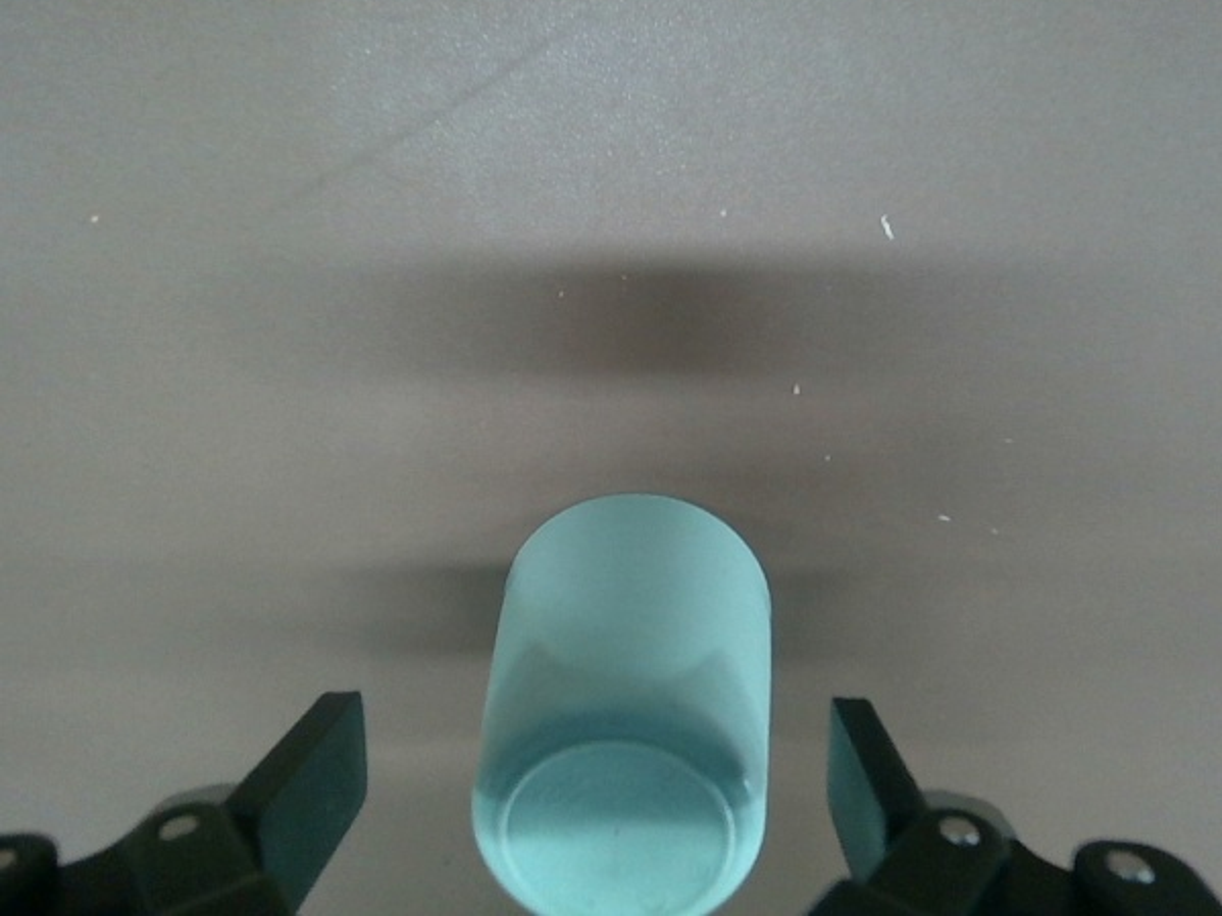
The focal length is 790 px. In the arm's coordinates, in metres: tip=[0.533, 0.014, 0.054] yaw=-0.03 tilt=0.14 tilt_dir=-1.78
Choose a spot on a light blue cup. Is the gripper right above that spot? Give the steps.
Light blue cup: at (619, 802)
Where the gripper would land: (606, 716)
Error right in the image ≈ 0.005 m
Error up in the image ≈ -0.002 m
Image right, in the arm's axes = (cos(yaw), sin(yaw)) = (cos(-0.03), sin(-0.03)) = (1.000, -0.030)
Image up, in the arm's axes = (-sin(yaw), cos(yaw)) = (0.030, 1.000)
Move = error right × image right + error up × image up = 0.005 × (1.000, -0.030) + (-0.002) × (0.030, 1.000) = (0.005, -0.002) m
Target = tip + move = (0.533, 0.014) + (0.005, -0.002) = (0.538, 0.012) m
Length of the move = √(0.005² + (-0.002)²) = 0.005 m
Lined up (within 0.02 m)? 0.005 < 0.02, so yes
